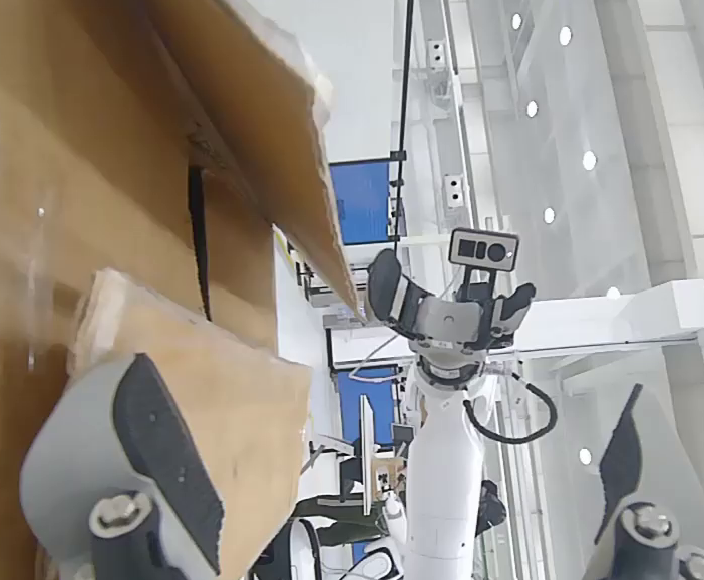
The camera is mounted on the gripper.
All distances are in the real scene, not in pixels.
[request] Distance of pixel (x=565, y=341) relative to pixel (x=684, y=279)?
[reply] about 1.82 m
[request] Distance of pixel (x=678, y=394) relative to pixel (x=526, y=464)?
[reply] about 2.90 m
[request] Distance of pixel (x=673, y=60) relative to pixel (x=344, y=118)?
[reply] about 6.69 m
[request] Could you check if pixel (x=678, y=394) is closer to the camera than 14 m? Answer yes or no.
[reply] yes
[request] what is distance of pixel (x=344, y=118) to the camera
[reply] about 3.23 m
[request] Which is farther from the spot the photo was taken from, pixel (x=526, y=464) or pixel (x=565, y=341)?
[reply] pixel (x=526, y=464)
